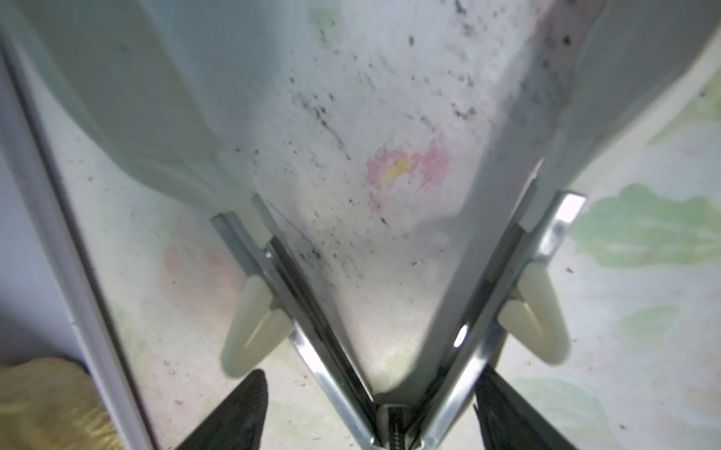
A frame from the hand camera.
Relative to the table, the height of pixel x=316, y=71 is 0.000 m.
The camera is 0.088 m above the table.
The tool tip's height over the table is 0.018 m.
